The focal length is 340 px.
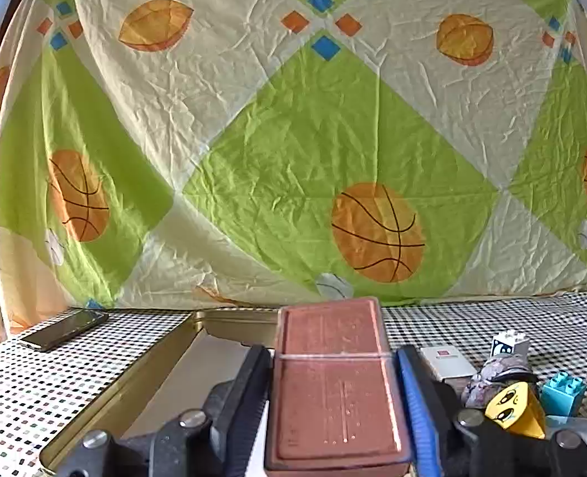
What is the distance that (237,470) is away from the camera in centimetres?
6.9

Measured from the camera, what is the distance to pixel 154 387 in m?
0.261

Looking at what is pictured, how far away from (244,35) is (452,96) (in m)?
0.365

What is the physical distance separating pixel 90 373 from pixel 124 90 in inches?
17.16

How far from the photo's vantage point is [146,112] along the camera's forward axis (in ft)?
1.612

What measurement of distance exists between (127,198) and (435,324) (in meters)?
0.524

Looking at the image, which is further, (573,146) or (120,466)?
(573,146)

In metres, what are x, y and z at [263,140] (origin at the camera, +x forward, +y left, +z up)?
(0.501, 0.048, 0.150)

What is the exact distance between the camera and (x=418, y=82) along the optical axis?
19.71 inches

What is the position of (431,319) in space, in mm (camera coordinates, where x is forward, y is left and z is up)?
(474, -209, -122)

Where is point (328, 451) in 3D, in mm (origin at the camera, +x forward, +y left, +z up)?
(79, -8, -58)

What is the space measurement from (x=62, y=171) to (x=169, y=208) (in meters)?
0.221

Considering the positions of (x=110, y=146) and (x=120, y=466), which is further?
(x=110, y=146)

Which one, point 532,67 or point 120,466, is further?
point 532,67

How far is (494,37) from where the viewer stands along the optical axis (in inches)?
19.59

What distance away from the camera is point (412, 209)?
0.515 m

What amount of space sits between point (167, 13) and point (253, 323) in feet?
1.774

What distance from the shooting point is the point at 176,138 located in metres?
0.498

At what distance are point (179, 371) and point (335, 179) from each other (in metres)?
0.348

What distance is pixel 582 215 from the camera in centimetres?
51.8

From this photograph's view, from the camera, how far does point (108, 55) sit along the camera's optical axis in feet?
1.550
